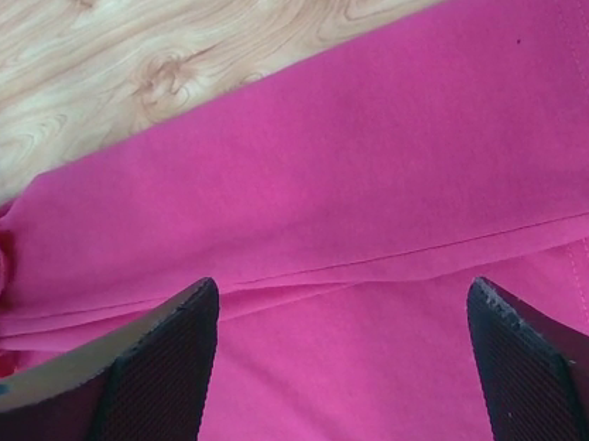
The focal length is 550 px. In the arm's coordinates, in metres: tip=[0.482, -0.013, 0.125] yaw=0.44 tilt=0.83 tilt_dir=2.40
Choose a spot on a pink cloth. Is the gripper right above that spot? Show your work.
Pink cloth: pixel (482, 136)
Going straight down, the gripper lands at: (432, 242)
Error right in the image ≈ 0.020 m
Error up in the image ≈ 0.045 m
Image right, in the arm's axes = (cos(yaw), sin(yaw)) = (cos(0.44), sin(0.44)) = (0.905, 0.426)
Image up, in the arm's axes = (-sin(yaw), cos(yaw)) = (-0.426, 0.905)
Move = error right × image right + error up × image up = 0.020 × (0.905, 0.426) + 0.045 × (-0.426, 0.905) = (-0.001, 0.049) m
Target = tip + move = (0.482, -0.013) + (-0.001, 0.049) = (0.481, 0.036) m
Length of the move = √((-0.001)² + 0.049²) = 0.049 m
Lined up (within 0.02 m)? 0.049 ≥ 0.02, so no
